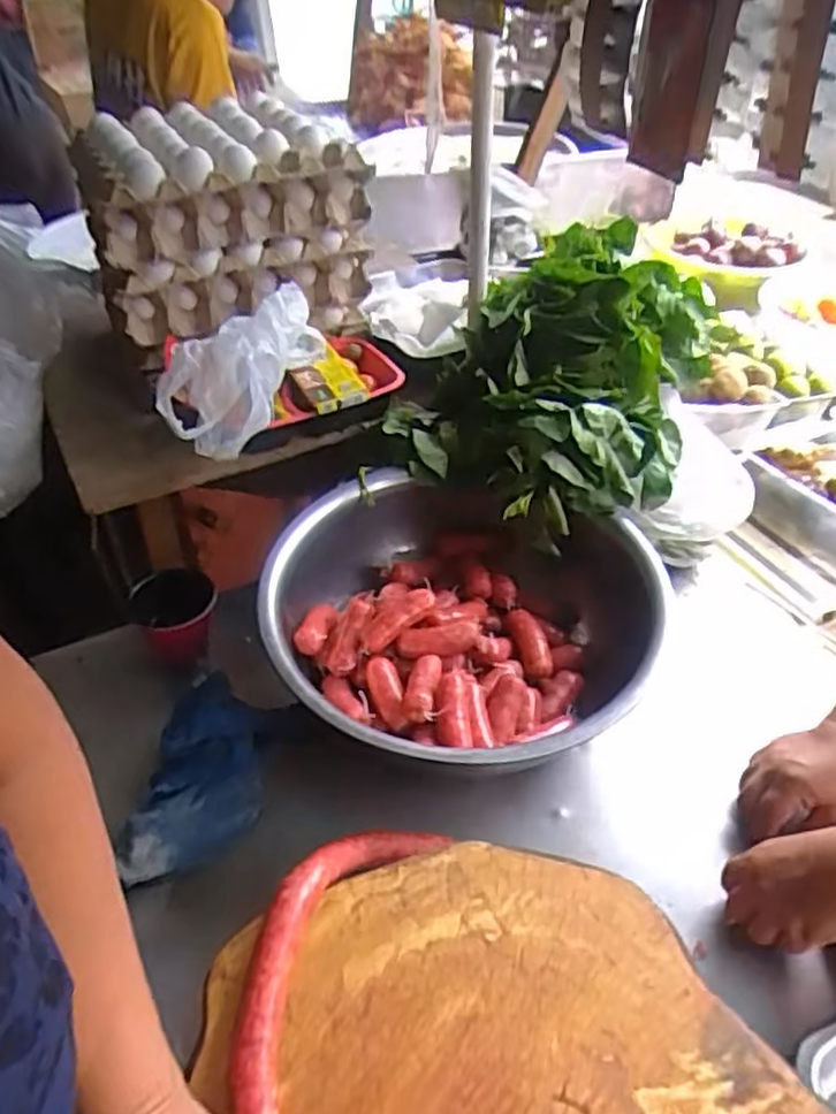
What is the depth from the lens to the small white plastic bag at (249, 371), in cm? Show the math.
Edges: (172, 433), (306, 299)
Real size across the view ≈ 20.1 cm
Size in pixels = √((306 − 172)² + (433 − 299)²) = 190 px
Focal length ≈ 800 px
Distance = focal length × real size ÷ size in pixels = 800 × 20.1 ÷ 190 = 84.6 cm
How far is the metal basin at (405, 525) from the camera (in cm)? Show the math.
Edges: (257, 615), (673, 615)
Real size across the view ≈ 40.7 cm
Size in pixels = 673 − 257 = 416 px
Distance = focal length × real size ÷ size in pixels = 800 × 40.7 ÷ 416 = 78.3 cm
